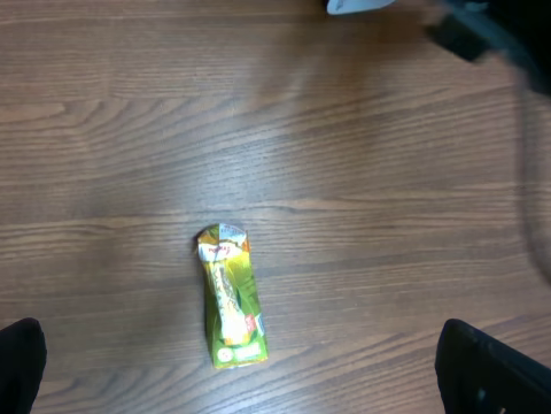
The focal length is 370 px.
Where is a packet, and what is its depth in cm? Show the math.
Pixel: (233, 300)
Edge pixels: (216, 223), (241, 366)
Size in the image = sqrt((241 - 216)^2 + (366 - 223)^2) = 145 px
Physical size ≈ 14.3 cm
Depth = focal length * physical size / size in the image = 370 * 14.3 / 145 = 36.5 cm
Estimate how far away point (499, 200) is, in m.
0.453
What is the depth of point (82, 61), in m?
0.391
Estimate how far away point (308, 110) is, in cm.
42.3
